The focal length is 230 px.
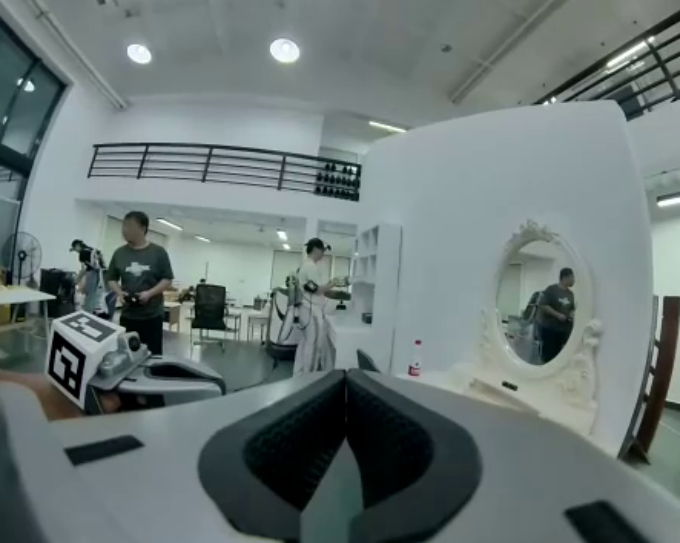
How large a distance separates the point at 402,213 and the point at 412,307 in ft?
3.30

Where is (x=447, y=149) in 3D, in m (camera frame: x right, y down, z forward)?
(0.856, -0.975, 1.615)

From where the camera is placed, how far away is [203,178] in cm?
395.6

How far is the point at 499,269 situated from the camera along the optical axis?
1.05 metres

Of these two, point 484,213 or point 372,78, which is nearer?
point 484,213

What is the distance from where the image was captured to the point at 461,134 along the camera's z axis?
56.39 inches

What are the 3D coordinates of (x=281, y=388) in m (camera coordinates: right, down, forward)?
(-0.025, 0.051, 0.094)

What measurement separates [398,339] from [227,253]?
4966 mm

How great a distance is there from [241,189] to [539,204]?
14.523 ft

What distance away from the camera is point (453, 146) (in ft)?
5.03

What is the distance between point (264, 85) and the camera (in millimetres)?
3930

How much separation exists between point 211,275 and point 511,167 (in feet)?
20.40

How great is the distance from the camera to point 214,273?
554.6 cm

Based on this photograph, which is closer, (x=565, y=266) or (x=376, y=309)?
(x=565, y=266)

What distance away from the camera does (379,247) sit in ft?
7.62

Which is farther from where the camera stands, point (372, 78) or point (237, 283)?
point (237, 283)

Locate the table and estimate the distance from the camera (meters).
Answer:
(516,390), 0.795 meters

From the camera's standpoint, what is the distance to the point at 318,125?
455.2cm
